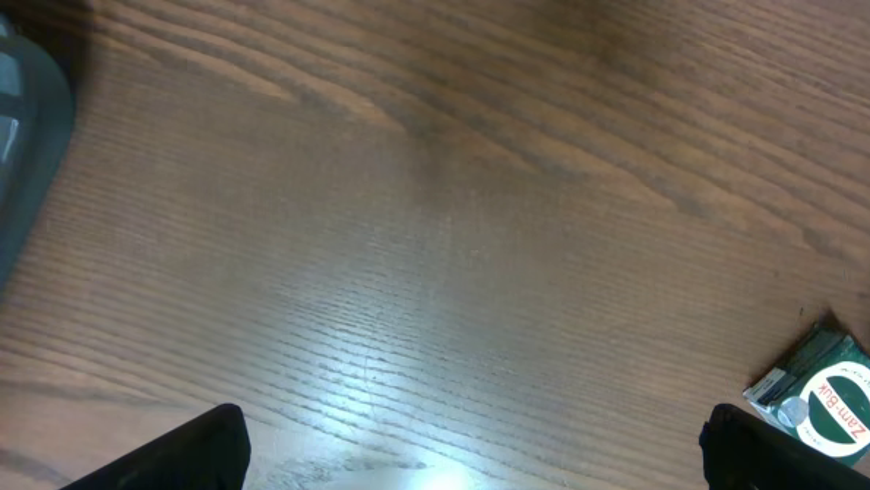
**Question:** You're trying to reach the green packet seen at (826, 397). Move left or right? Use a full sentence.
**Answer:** Horizontally, the green packet seen at (826, 397) is offset from the gripper to the right.

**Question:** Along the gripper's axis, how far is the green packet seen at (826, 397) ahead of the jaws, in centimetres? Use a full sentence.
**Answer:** Looking down the gripper's axis, the fingertips are behind the green packet seen at (826, 397) by 13.6 cm.

